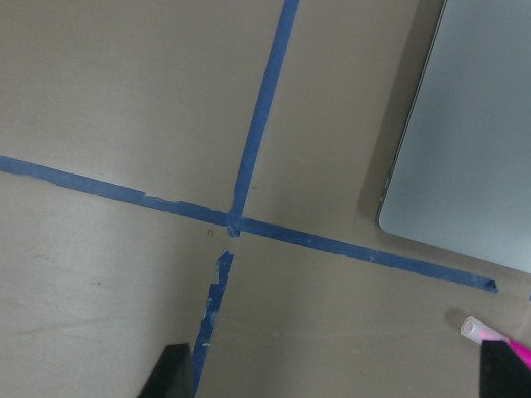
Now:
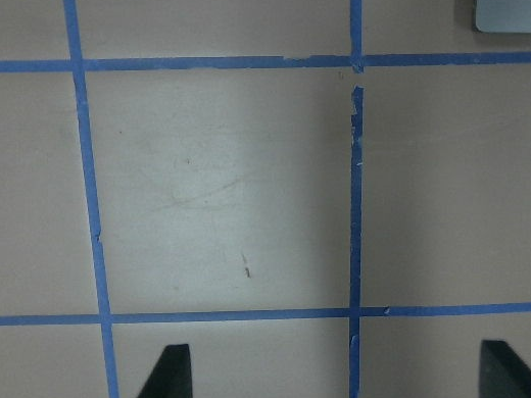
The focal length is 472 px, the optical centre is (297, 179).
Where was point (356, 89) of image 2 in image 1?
[225, 254]
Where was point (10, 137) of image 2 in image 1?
out of view
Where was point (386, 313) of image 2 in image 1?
out of view
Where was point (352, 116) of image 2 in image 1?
[212, 285]
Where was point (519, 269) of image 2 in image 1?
out of view
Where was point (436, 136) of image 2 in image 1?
[306, 332]
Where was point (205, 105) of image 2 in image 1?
[26, 224]
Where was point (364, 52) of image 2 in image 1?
[245, 214]
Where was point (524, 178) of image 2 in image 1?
out of view
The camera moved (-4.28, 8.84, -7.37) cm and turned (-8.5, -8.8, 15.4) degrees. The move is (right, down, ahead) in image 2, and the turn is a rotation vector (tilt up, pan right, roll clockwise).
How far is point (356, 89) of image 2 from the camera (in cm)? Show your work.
In image 1: (225, 254)
Lens distortion: small
Without the rotation = (225, 254) rotated by (8.5, 8.8, -15.4) degrees = (310, 190)
Parallax in y = 190 - 89 = 101 px
Pixels from centre = 190 - 179 = 11 px
Depth = (focal length * move down - pixels from centre * move ahead) / parallax = (472 * 8.84 - 11 * (-7.37)) / 101 = (4172.48 - (-81.07)) / 101 = 4253.55 / 101 = 42.1 cm
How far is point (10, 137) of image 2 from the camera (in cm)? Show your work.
In image 1: out of view, so can't triangulate
Estimated depth ~ 42.3 cm
